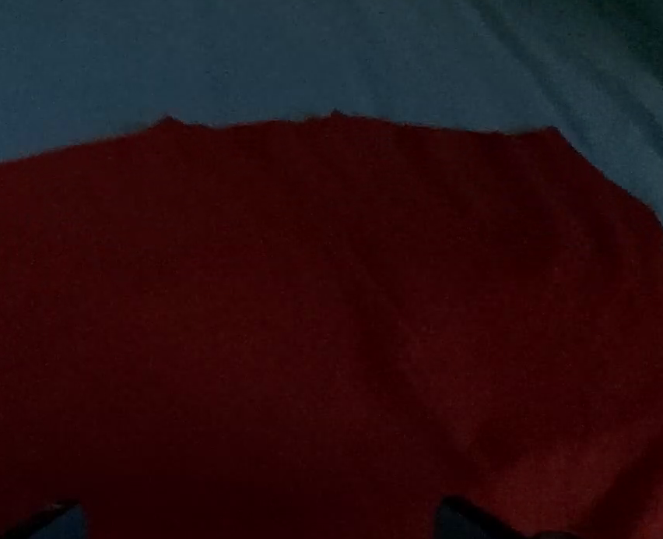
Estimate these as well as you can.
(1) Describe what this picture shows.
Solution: A dimly lit close view shows a dark red piece of cloth spread over a blue fabric surface, with dark gripper tips at the bottom edge.
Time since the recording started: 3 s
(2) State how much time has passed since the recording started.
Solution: 3 seconds
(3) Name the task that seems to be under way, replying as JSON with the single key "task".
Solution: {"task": "handling cloth, possibly folding or spreading it"}
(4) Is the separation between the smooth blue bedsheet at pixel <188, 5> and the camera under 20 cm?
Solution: Nope
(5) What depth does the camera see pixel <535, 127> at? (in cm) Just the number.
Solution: 39.2
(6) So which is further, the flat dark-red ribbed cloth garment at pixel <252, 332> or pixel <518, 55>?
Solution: pixel <518, 55>
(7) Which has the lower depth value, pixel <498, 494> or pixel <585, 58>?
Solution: pixel <498, 494>
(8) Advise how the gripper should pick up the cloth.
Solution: Pinch an edge gently and lift slowly.
